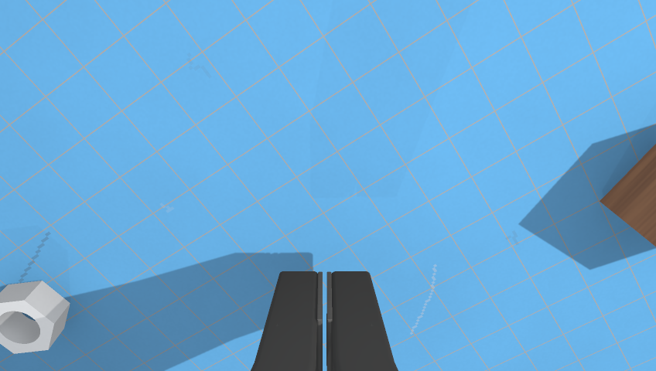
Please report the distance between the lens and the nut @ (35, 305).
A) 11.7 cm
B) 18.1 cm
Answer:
A
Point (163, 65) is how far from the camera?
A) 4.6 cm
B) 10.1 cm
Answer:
B
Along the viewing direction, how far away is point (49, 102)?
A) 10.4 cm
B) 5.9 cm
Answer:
A
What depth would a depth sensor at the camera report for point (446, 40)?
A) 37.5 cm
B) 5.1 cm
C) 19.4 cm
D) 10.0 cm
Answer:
D
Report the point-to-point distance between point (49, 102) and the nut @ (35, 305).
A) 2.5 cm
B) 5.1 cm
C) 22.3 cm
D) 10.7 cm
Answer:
B
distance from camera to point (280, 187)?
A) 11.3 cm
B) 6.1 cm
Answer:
A
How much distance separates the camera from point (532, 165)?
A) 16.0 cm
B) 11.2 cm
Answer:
B
